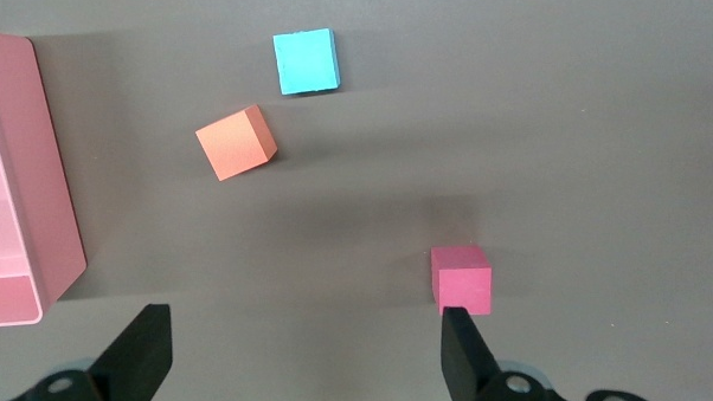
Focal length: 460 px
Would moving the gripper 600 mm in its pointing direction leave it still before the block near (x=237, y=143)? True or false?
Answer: false
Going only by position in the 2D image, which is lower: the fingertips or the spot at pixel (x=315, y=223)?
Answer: the fingertips
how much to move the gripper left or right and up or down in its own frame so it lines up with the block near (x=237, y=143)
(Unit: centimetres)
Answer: left: 9.6 cm and up: 3.4 cm
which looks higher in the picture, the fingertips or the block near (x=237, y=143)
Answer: the block near (x=237, y=143)
